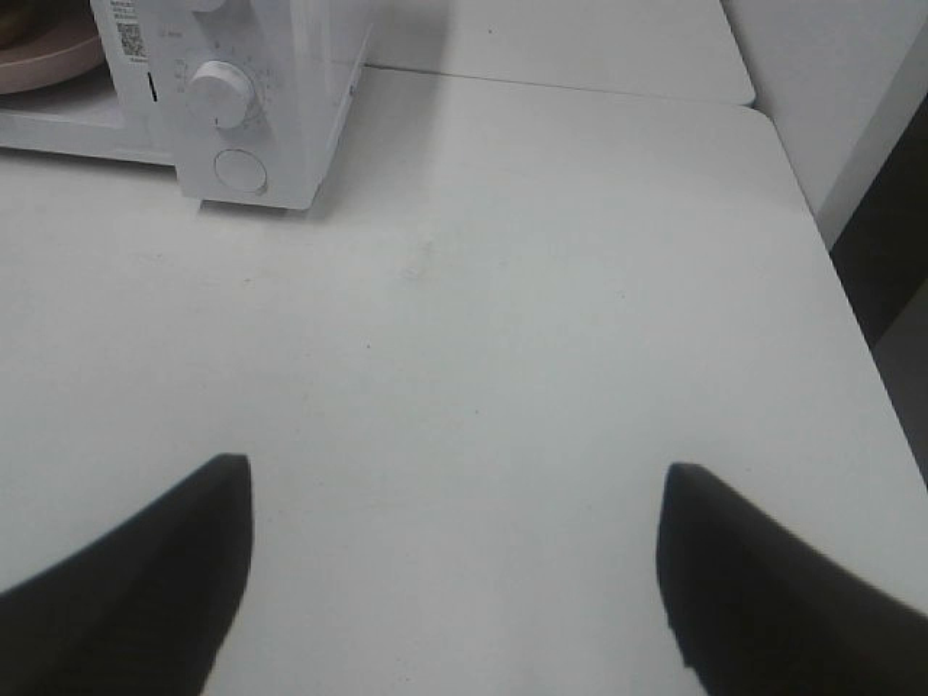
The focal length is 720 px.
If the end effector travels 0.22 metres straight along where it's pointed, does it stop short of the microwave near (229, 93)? Yes.
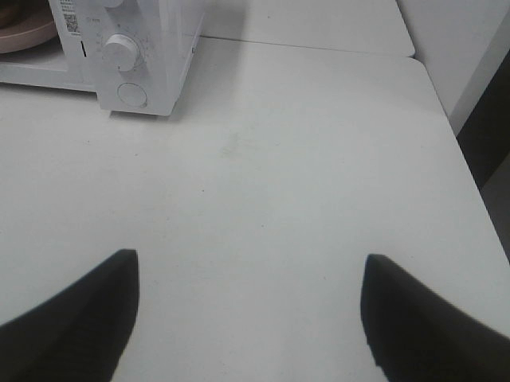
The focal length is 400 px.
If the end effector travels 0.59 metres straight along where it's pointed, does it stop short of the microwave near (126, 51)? No.
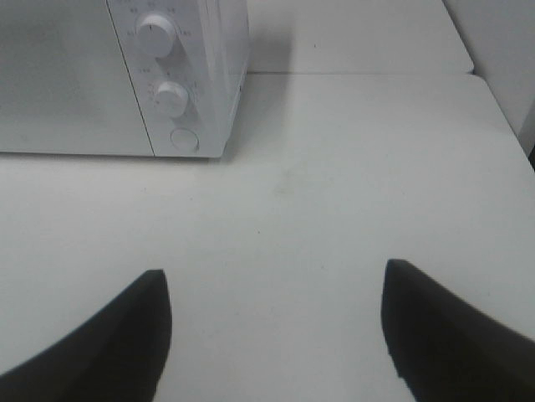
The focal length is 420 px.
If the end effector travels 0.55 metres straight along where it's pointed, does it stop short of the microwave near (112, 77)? No.
